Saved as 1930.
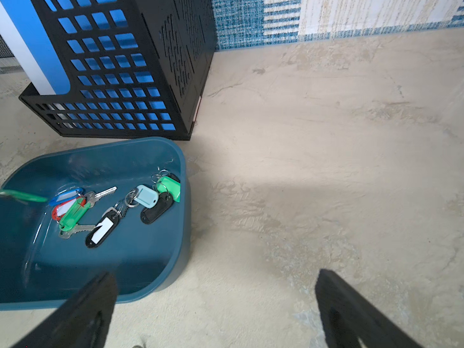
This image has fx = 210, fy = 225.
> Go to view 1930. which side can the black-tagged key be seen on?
Left.
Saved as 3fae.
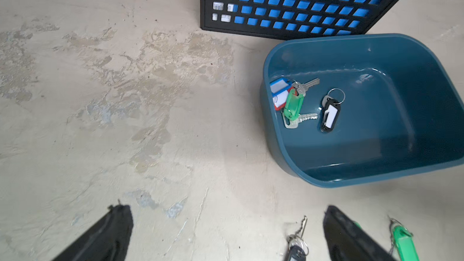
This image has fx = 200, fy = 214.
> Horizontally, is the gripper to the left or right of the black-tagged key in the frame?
Left.
